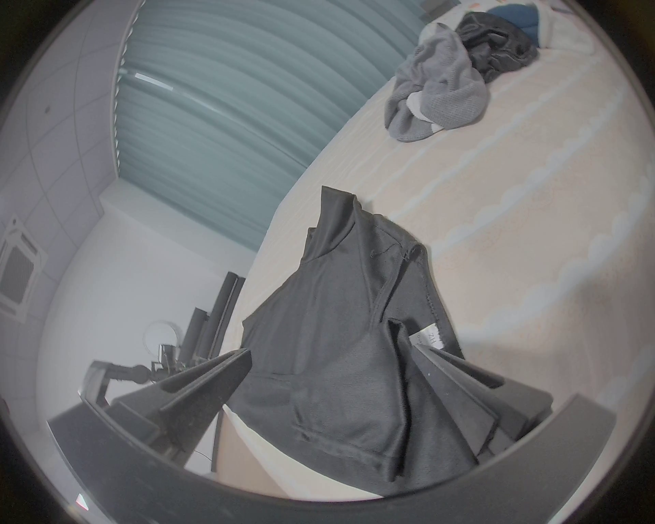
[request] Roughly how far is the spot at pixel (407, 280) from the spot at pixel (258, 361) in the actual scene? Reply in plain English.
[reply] approx 0.354 m
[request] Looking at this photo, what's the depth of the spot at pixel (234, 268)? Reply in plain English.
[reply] 2.411 m or so.
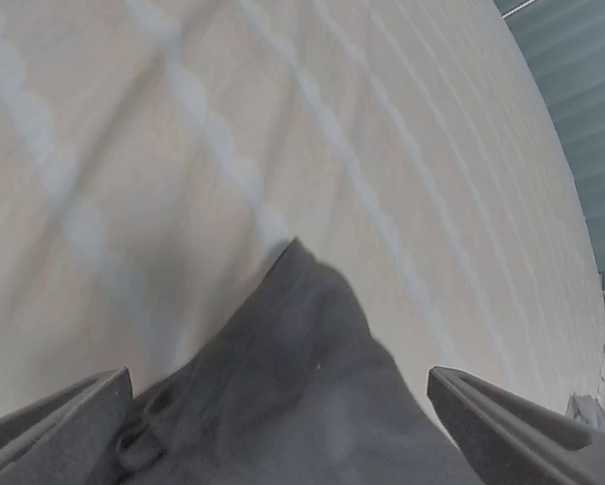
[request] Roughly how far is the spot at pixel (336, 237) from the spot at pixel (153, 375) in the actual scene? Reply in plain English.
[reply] approx 0.124 m
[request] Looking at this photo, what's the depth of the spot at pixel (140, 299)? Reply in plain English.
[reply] 0.123 m or so.
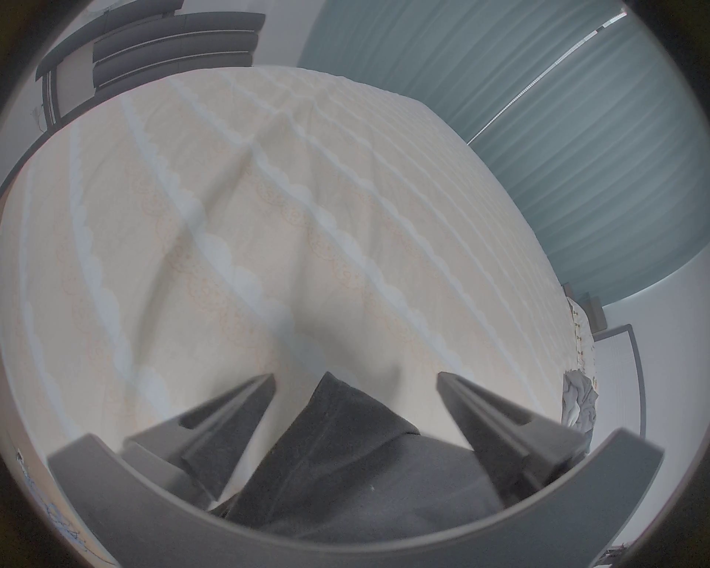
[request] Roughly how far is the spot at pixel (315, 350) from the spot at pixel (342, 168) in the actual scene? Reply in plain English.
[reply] approx 0.179 m
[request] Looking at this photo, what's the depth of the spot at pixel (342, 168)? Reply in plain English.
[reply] 0.186 m or so.
